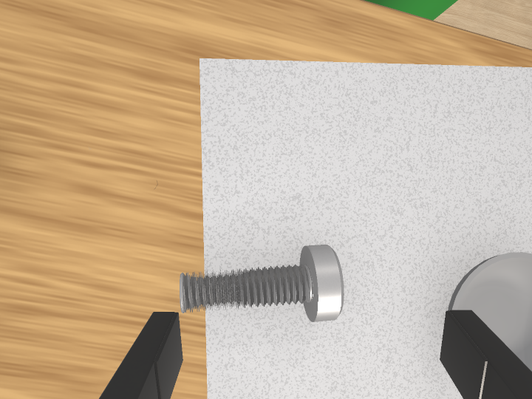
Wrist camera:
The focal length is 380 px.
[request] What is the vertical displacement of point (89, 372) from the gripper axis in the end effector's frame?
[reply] Around 7.0 cm down, I think.
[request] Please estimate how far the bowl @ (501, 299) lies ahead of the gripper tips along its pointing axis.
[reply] Roughly 10.4 cm.
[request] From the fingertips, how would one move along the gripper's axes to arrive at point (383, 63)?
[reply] I'd say 5.2 cm to the right, 8.5 cm up and 13.6 cm forward.
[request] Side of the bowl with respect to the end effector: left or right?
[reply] The bowl? right.
